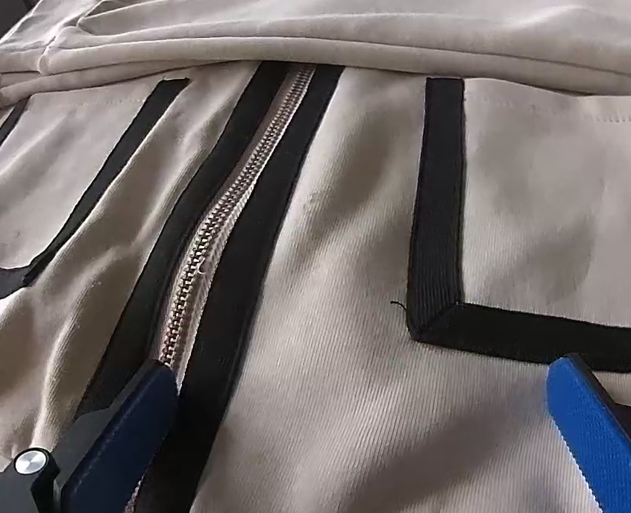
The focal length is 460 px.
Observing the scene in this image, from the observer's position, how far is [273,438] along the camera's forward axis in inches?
4.05

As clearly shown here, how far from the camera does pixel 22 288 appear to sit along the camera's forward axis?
134mm

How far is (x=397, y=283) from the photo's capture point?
0.127m

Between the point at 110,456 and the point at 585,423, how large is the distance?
0.327 feet

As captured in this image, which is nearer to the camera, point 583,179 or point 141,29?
point 583,179

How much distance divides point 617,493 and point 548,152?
0.125 meters

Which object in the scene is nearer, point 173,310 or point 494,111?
point 173,310

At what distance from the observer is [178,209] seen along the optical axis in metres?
0.153

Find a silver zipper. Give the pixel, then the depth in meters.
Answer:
(193, 271), 0.135 meters

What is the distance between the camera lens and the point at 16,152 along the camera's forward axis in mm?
195

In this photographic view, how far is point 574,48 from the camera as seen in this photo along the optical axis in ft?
0.534

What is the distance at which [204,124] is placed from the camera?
181mm

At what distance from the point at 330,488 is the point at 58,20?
32.4 cm

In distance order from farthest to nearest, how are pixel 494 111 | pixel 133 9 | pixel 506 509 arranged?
pixel 133 9
pixel 494 111
pixel 506 509

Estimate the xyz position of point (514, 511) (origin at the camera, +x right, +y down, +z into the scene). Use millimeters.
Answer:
(44, 59, 86)

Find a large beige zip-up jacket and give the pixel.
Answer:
(351, 212)

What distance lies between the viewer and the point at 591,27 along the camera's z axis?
6.64 inches

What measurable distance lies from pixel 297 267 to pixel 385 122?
71 millimetres

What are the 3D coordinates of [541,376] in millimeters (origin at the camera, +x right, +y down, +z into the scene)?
(57, 32, 105)
